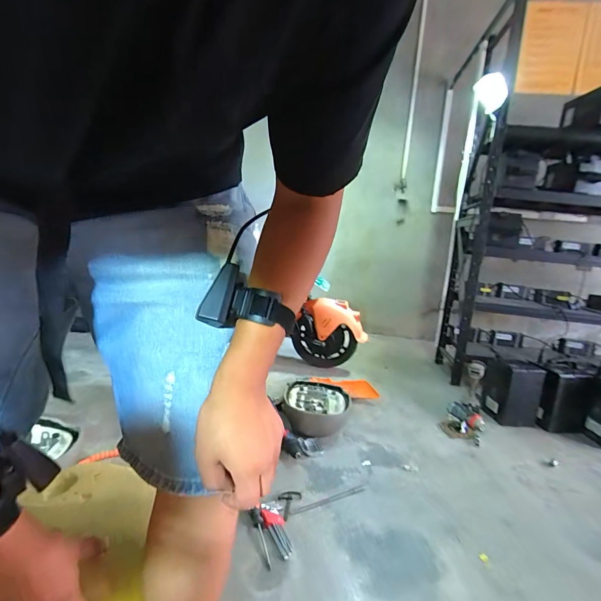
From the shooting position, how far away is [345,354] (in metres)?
1.935

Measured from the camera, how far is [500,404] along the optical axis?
5.028ft

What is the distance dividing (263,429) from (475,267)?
1.735 meters

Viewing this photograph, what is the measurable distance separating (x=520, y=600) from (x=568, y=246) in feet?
5.599

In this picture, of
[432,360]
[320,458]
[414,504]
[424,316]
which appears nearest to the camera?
[414,504]

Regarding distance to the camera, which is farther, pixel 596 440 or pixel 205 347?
pixel 596 440

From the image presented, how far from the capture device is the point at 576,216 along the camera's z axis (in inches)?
70.25

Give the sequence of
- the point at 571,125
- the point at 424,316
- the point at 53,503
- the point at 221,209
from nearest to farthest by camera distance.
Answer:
the point at 221,209, the point at 53,503, the point at 571,125, the point at 424,316

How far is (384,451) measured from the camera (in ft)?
4.088

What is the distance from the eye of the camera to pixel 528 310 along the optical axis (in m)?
1.831

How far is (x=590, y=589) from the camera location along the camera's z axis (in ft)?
2.618

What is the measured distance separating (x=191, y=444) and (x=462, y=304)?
1843mm

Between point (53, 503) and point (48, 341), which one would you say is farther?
point (53, 503)

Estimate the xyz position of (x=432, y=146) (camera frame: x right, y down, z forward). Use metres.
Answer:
(0.953, -1.110, 2.563)

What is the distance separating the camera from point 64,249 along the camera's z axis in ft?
1.193

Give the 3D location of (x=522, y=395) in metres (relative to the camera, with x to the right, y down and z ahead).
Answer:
(0.911, 0.391, 1.458)

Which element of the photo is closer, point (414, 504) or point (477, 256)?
point (414, 504)

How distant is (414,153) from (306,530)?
8.278 feet

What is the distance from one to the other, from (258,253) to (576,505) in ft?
4.093

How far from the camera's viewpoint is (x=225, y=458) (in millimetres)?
350

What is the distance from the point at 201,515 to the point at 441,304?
203.9cm

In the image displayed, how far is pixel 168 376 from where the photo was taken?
397 millimetres

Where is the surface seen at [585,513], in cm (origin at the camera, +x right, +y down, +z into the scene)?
(81.3, 60.7, 101.2)
